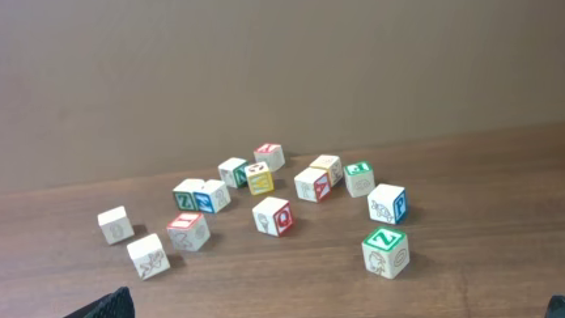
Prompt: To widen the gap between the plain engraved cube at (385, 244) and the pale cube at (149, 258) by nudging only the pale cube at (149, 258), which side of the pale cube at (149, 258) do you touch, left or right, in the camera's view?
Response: right

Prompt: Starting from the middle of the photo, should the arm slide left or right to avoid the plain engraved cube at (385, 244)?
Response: left

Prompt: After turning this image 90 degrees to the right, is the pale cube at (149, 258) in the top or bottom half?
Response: top

